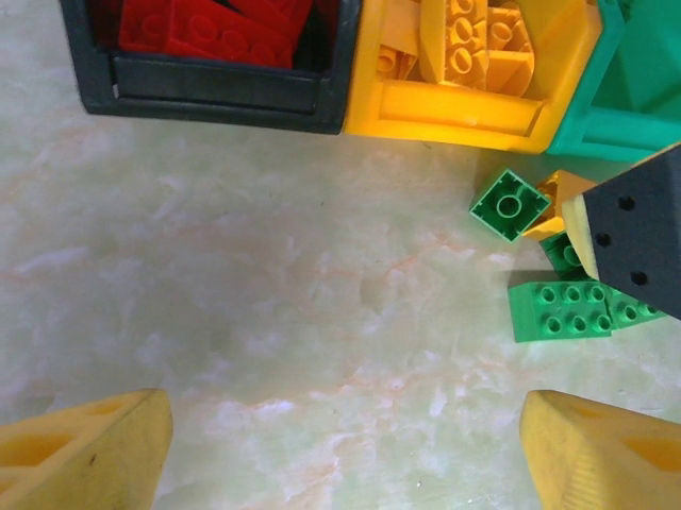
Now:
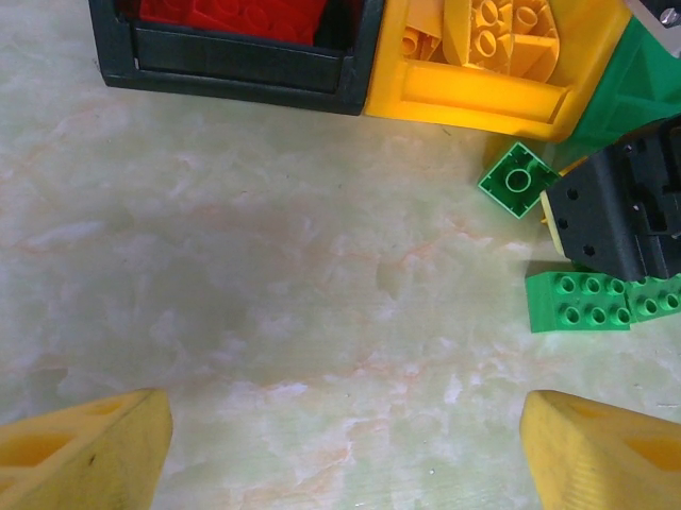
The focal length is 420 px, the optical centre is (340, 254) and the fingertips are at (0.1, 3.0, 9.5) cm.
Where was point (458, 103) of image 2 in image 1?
[435, 120]
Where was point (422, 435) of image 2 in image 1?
[409, 448]
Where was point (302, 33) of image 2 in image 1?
[281, 55]
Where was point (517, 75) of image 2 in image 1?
[493, 91]
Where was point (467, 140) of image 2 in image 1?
[448, 154]
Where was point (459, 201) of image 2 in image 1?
[440, 214]
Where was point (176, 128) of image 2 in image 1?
[158, 152]
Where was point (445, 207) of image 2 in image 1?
[427, 221]
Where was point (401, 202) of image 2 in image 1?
[383, 217]
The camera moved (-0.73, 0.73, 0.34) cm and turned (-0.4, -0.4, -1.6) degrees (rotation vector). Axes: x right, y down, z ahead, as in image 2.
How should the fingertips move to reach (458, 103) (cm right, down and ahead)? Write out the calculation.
In image 1: (435, 120)
Lens distortion: small
Without the rotation = (435, 120) rotated by (0.4, 0.4, 1.6) degrees = (442, 119)
Disparity in x = 442 − 458 = -16 px
Pixels from centre = 442 − 340 = 102 px
Depth = (focal length × move right − pixels from centre × move ahead) / disparity = (420 × (-0.73) − 102 × 0.34) / (-16) = (-306.6 − 34.68) / (-16) = -341.28 / (-16) = 21.3 cm
Right of the camera = (x − centre x) × depth / focal length = (458 − 340) × 21.3 / 420 = 6.0 cm
Down from the camera = (y − centre y) × depth / focal length = (103 − 254) × 21.3 / 420 = -7.7 cm
From the fingertips = (right, down, depth) − fingertips = (6.0, -7.7, 21.3) − (0.1, 3.0, 9.5) = (5.9, -10.7, 11.8) cm
Between the fingers? no
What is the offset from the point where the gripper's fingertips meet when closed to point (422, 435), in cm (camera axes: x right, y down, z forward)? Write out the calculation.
In image 1: (409, 448)
Lens distortion: small
Without the rotation = (409, 448) rotated by (0.4, 0.4, 1.6) degrees = (406, 447)
Disparity in x = 406 − 422 = -16 px
Pixels from centre = 406 − 340 = 66 px
Depth = (focal length × move right − pixels from centre × move ahead) / disparity = (420 × (-0.73) − 66 × 0.34) / (-16) = (-306.6 − 22.44) / (-16) = -329.04 / (-16) = 20.6 cm
Right of the camera = (x − centre x) × depth / focal length = (422 − 340) × 20.6 / 420 = 4.0 cm
Down from the camera = (y − centre y) × depth / focal length = (435 − 254) × 20.6 / 420 = 8.9 cm
From the fingertips = (right, down, depth) − fingertips = (4.0, 8.9, 20.6) − (0.1, 3.0, 9.5) = (3.9, 5.9, 11.1) cm
Between the fingers? no
